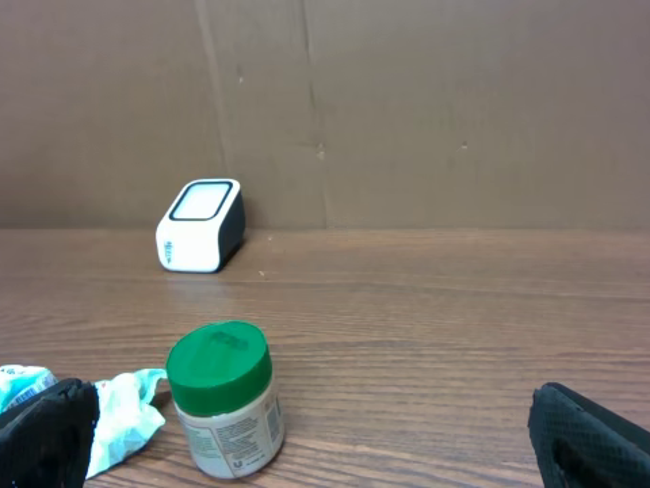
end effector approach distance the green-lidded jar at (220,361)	14.7 centimeters
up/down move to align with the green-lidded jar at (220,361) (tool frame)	down 11.1 centimeters
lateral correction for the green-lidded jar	left
